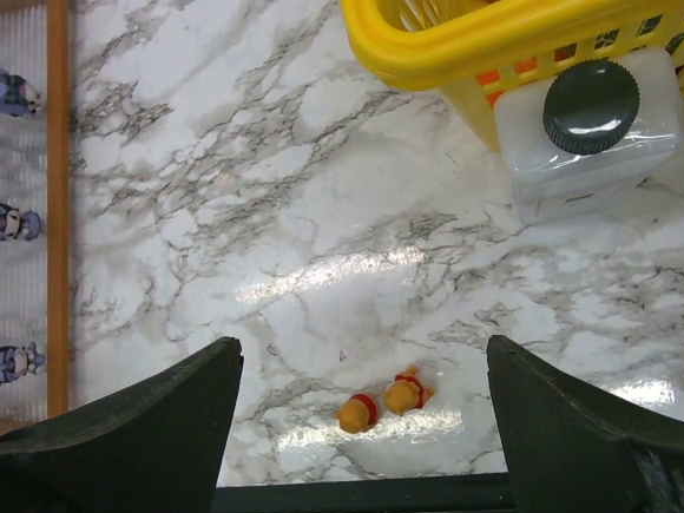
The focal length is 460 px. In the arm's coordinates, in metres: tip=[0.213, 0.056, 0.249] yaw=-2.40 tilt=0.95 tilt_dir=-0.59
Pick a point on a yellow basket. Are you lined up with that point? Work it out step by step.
Yellow basket: at (475, 50)
Where the gripper would land if lowered straight down: (464, 320)
Error right in the picture ≈ 0.038 m
Error up in the picture ≈ 0.089 m
Picture right, in the arm's axes = (cos(yaw), sin(yaw)) = (cos(-2.40), sin(-2.40)) = (-0.737, -0.675)
Picture up, in the arm's axes = (-sin(yaw), cos(yaw)) = (0.675, -0.737)
Move = error right * picture right + error up * picture up = 0.038 * (-0.737, -0.675) + 0.089 * (0.675, -0.737) = (0.032, -0.091) m
New position = tip + move = (0.213, 0.056) + (0.032, -0.091) = (0.245, -0.035) m
Length of the move = sqrt(0.032^2 + (-0.091)^2) = 0.096 m
Lined up (within 0.02 m)? 0.096 >= 0.02, so no
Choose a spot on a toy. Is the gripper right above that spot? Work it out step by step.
Toy: at (407, 394)
Where the gripper would land if lowered straight down: (464, 320)
Error right in the picture ≈ -0.037 m
Error up in the picture ≈ -0.053 m
Picture right, in the arm's axes = (cos(yaw), sin(yaw)) = (cos(-2.40), sin(-2.40)) = (-0.737, -0.675)
Picture up, in the arm's axes = (-sin(yaw), cos(yaw)) = (0.675, -0.737)
Move = error right * picture right + error up * picture up = -0.037 * (-0.737, -0.675) + (-0.053) * (0.675, -0.737) = (-0.009, 0.064) m
New position = tip + move = (0.213, 0.056) + (-0.009, 0.064) = (0.204, 0.120) m
Length of the move = sqrt((-0.009)^2 + 0.064^2) = 0.065 m
Lined up (within 0.02 m)? 0.065 >= 0.02, so no
